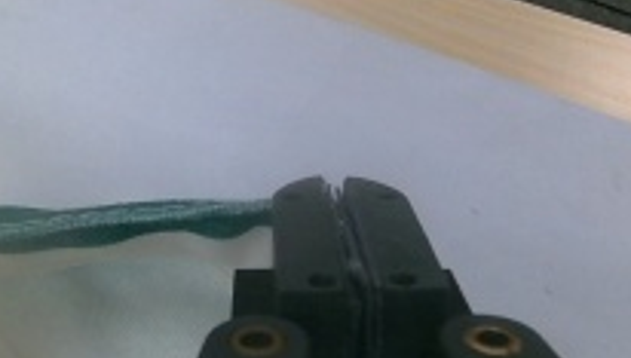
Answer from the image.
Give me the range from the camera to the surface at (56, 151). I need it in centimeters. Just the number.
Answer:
25.3
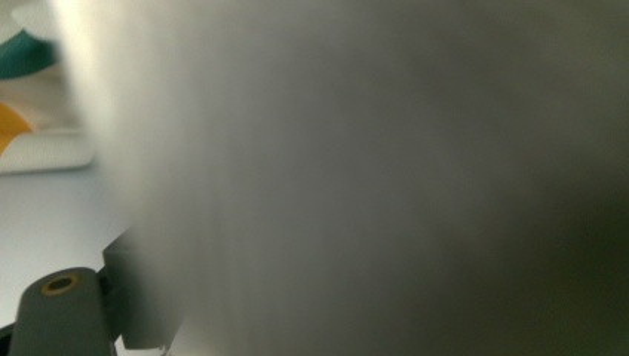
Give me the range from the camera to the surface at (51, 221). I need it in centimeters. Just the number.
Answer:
14.1
